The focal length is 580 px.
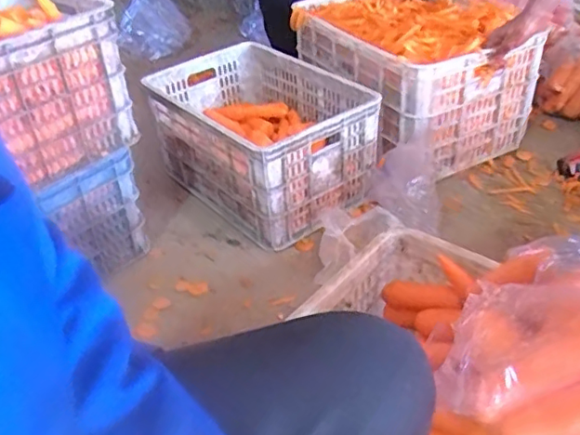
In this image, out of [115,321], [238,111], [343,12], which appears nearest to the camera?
[115,321]

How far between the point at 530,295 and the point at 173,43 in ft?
6.59

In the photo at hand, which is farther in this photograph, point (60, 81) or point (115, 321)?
point (60, 81)

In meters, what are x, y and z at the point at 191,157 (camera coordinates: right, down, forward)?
(-0.244, -0.148, 1.429)

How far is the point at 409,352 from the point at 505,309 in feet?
0.52

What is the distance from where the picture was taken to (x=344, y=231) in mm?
1329

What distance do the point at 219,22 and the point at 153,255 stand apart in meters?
1.53

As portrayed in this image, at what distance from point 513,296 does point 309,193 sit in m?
0.75

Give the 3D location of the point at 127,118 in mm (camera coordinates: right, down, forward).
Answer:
(-327, -199, 1167)

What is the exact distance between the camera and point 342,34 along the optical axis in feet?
4.82

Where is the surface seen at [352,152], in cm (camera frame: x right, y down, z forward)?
(14.4, -14.8, 132.8)

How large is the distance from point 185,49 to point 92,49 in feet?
4.31

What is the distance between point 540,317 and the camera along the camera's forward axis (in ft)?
1.77

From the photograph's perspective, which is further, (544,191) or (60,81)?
(544,191)

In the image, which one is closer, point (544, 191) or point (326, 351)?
point (326, 351)

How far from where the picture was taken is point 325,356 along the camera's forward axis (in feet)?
1.42

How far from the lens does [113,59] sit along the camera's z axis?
3.564 feet

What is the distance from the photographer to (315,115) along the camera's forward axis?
1490 mm

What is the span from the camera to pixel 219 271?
4.141ft

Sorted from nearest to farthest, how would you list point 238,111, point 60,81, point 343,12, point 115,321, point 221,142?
1. point 115,321
2. point 60,81
3. point 221,142
4. point 238,111
5. point 343,12

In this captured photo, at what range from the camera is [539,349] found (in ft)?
1.67

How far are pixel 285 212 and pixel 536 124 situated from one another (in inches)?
34.00

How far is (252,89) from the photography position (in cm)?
166.3
